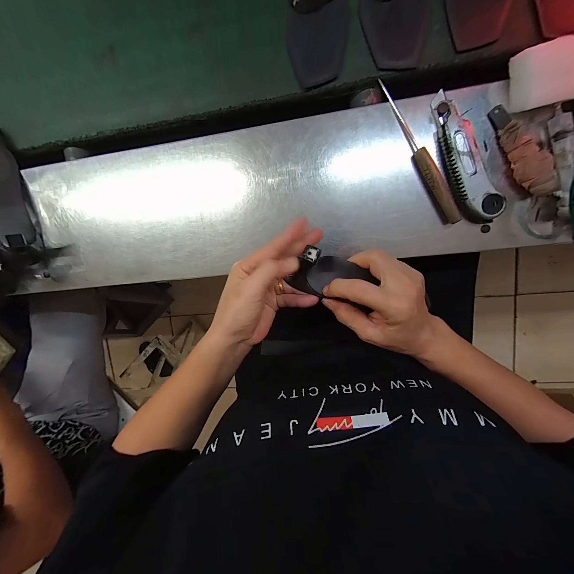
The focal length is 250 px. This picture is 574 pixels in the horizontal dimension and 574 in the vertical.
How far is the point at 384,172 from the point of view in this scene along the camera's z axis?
0.33 metres

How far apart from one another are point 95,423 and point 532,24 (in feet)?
3.50

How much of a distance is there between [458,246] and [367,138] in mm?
187

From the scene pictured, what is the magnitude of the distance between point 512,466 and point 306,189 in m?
0.34

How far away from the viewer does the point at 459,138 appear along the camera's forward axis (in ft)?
0.96

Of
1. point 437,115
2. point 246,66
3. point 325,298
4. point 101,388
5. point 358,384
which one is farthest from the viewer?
point 101,388

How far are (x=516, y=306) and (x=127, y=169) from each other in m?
1.47

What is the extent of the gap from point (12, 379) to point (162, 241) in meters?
0.64

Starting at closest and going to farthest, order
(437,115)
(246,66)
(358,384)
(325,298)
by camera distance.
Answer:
1. (358,384)
2. (325,298)
3. (437,115)
4. (246,66)

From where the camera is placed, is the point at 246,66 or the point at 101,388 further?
the point at 101,388

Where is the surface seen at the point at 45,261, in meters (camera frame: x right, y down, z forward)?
(-0.403, -0.042, 0.413)

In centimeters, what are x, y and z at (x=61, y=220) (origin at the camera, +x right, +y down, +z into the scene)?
(-36.2, -10.7, 39.8)

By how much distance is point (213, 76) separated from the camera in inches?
13.94

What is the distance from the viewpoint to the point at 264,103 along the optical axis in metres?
0.35

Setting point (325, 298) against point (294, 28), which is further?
point (294, 28)

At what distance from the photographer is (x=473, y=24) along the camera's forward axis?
1.001 feet

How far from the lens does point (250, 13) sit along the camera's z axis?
33.5cm

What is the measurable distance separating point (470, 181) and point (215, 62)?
14.81 inches

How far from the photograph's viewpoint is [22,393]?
0.58m

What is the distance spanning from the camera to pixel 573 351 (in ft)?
3.45

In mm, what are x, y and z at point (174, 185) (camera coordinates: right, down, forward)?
(-165, -149, 364)

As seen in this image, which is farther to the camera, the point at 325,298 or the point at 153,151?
the point at 153,151

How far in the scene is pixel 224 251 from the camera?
1.208ft
